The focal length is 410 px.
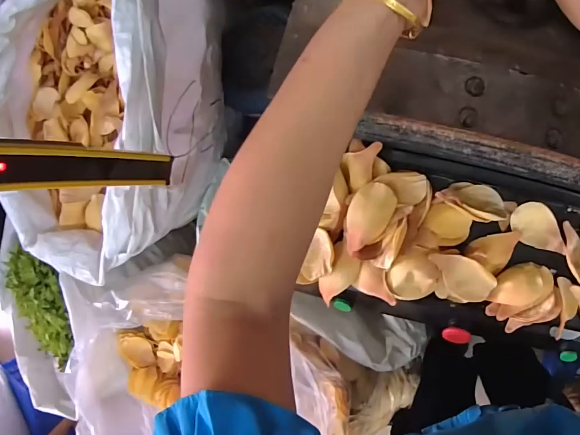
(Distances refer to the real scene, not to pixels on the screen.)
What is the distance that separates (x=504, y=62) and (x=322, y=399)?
0.516 metres

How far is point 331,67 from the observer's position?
0.240 metres

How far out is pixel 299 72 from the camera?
0.805ft

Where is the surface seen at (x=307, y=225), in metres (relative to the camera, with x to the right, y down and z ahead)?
(0.012, 0.005, 0.274)

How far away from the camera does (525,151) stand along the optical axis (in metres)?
0.366

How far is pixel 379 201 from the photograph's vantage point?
1.521ft

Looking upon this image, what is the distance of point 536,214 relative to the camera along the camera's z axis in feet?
1.429

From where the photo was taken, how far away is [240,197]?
9.96 inches

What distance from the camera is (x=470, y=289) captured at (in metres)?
0.455

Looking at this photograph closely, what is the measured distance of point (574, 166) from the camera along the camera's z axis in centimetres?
34.9

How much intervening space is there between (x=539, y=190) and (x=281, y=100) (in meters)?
0.344

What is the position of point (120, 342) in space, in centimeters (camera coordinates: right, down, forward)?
(-39.2, 25.3, 82.9)

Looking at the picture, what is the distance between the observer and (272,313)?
0.257m

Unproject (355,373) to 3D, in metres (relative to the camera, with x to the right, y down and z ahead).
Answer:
(0.114, 0.293, 0.731)
